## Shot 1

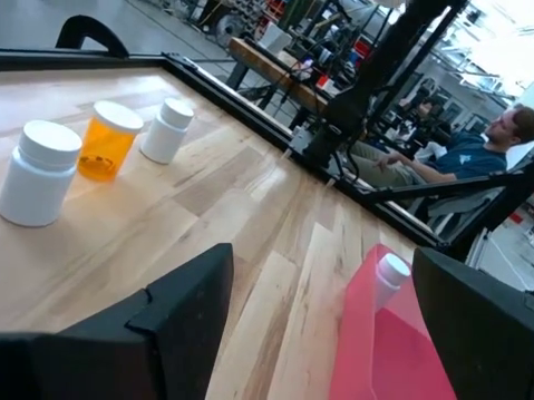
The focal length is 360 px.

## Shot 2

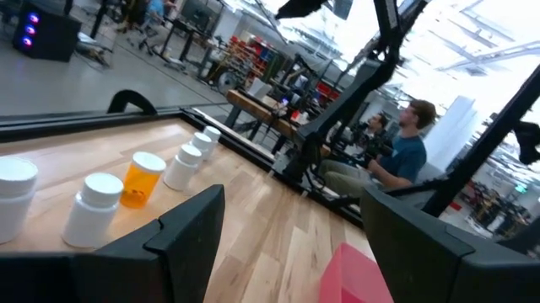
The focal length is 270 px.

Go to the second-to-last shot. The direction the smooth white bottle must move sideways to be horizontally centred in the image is left.
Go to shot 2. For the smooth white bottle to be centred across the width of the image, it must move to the right.
